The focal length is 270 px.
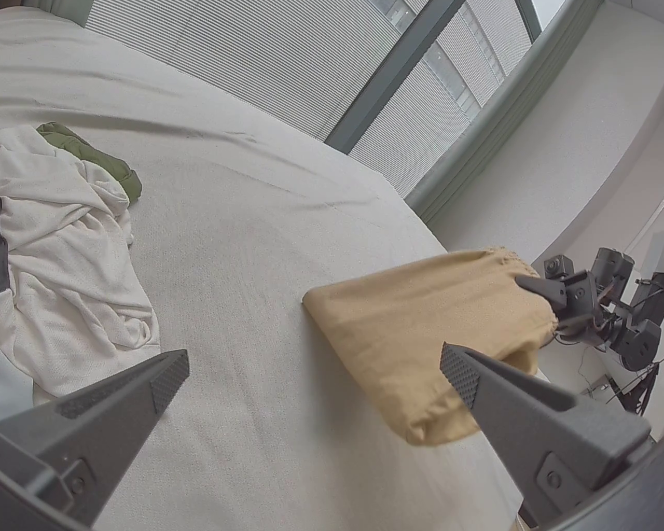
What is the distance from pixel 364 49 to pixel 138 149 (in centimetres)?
127.8

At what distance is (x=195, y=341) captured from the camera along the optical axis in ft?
0.791

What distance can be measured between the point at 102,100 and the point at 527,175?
225.1 centimetres

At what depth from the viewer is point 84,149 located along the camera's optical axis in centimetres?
22.4

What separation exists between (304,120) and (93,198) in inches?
50.68

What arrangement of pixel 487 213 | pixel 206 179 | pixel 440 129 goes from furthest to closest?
pixel 487 213 > pixel 440 129 > pixel 206 179

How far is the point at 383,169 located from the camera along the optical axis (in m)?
1.631

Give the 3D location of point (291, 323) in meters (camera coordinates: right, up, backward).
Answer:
(-0.051, -0.074, -0.341)

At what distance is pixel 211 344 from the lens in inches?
9.87

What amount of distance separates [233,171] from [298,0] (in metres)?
0.980

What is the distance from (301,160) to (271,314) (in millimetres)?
605

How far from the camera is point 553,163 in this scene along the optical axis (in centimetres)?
148.9

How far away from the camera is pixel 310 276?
429mm

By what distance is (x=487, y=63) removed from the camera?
4.193 feet

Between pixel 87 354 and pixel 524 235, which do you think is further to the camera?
pixel 524 235

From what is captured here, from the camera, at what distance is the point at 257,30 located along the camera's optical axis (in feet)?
2.723

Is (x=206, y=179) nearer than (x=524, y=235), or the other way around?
(x=206, y=179)

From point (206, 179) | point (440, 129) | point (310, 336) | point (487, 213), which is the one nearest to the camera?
point (310, 336)

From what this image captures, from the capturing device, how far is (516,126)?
1.624m

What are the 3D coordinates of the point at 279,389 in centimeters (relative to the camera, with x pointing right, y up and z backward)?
(-5.2, -13.0, -26.9)

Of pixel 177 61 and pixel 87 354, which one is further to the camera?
pixel 177 61

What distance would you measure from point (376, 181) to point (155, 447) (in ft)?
4.437

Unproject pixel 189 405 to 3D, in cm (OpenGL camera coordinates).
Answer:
(-11.6, -12.2, -20.0)
